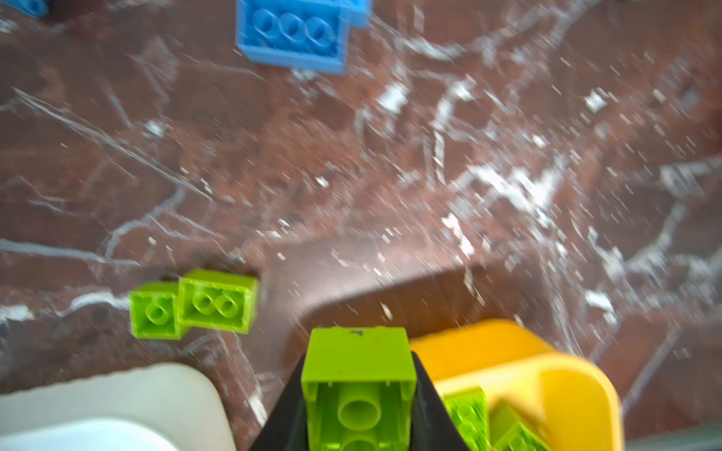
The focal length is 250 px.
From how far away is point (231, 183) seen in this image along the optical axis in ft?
0.63

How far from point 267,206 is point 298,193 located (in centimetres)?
2.6

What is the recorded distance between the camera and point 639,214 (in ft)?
0.70

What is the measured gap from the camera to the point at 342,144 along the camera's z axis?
0.19 metres

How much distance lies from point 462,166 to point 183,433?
10.28 inches

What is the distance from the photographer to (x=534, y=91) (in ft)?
0.63

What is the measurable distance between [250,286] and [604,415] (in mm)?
254

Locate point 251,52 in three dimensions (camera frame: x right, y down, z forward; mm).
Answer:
(-68, -101, 159)

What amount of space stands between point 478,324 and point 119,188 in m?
0.30

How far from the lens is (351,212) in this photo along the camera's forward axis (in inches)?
7.86

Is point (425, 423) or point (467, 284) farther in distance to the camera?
point (467, 284)

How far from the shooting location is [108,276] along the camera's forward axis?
0.650 ft

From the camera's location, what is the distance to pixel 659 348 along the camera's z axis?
0.23 m

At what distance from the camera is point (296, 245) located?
0.20 m

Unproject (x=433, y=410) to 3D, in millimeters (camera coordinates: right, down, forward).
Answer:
(19, 45, 66)

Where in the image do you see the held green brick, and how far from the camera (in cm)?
(357, 375), 7.0 cm
